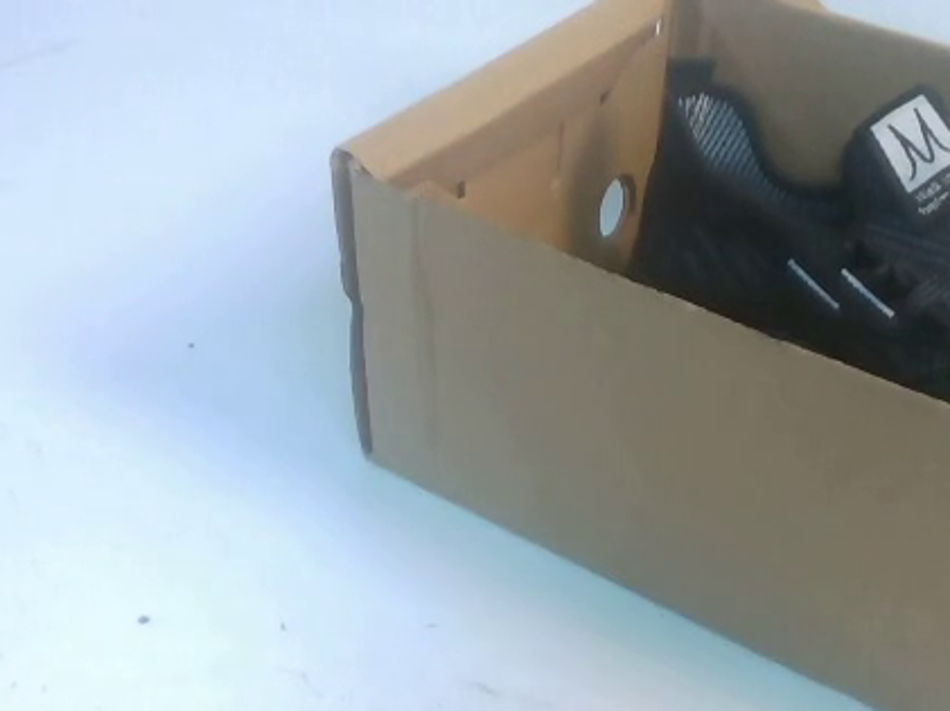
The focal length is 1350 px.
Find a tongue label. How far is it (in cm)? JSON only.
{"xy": [919, 147], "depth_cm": 49.0}
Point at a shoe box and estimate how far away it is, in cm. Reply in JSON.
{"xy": [930, 558], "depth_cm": 38.4}
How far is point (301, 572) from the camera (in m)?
0.47
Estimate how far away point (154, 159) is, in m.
0.69
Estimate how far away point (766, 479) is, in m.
0.40
